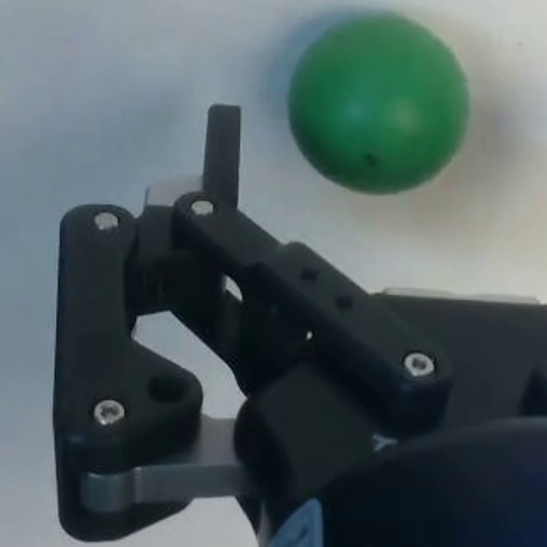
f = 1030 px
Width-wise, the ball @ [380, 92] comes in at 4.1 cm.
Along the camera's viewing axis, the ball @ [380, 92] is 23.4 cm out.
